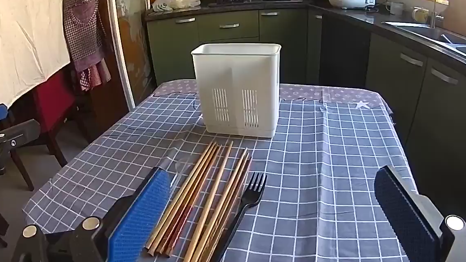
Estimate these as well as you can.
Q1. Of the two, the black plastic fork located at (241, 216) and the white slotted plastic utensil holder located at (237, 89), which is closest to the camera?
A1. black plastic fork

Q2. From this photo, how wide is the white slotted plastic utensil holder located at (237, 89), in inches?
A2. 5.6

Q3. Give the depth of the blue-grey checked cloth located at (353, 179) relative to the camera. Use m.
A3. 0.348

